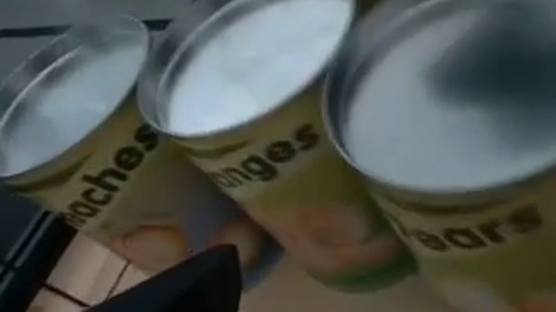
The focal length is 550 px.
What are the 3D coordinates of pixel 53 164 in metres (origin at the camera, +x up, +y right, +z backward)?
(-0.003, -0.065, -0.179)

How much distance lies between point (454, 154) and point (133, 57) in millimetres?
124

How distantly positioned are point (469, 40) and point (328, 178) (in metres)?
0.053

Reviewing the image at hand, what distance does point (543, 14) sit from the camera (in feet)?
0.392

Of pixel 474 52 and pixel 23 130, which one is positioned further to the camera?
pixel 23 130

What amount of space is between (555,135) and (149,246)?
0.529 ft

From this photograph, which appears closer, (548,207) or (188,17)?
(548,207)

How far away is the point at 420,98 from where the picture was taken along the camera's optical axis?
12.2 cm

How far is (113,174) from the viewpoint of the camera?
190mm

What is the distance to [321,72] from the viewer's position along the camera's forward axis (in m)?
0.136

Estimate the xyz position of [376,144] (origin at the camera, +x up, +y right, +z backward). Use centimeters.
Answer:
(0.3, 2.1, -11.9)

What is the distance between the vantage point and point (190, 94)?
0.544ft

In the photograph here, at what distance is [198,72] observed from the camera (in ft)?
0.560

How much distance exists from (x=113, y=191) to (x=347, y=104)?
3.86 inches

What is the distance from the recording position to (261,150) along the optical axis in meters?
0.144

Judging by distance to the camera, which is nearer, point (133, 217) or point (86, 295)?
point (133, 217)

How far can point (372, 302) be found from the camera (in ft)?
0.666
